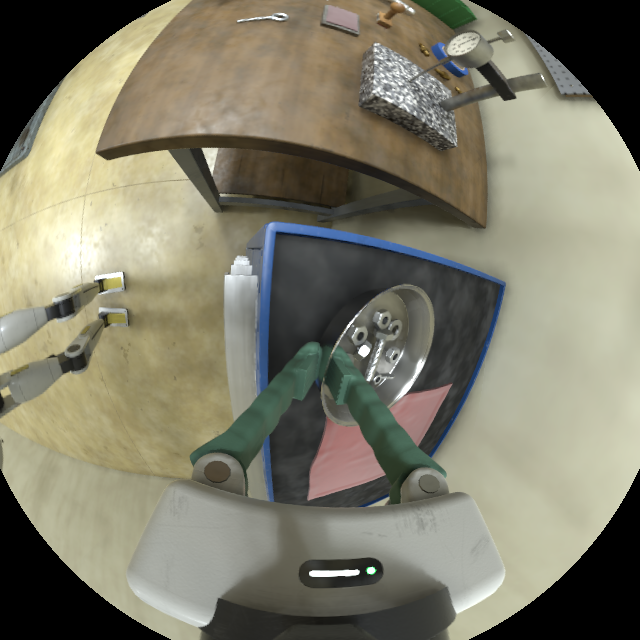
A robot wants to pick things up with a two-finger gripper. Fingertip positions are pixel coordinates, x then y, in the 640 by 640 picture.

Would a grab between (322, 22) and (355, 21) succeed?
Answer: No

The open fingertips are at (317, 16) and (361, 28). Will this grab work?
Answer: Yes

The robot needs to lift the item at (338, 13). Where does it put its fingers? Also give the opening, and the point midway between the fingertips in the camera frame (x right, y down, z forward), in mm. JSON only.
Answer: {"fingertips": [[316, 14], [362, 29]], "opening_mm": 90, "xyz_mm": [35, -527, 86]}

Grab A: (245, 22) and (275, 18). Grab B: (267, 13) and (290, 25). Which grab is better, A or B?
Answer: B

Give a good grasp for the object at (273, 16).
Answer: [[266, 15], [288, 24]]

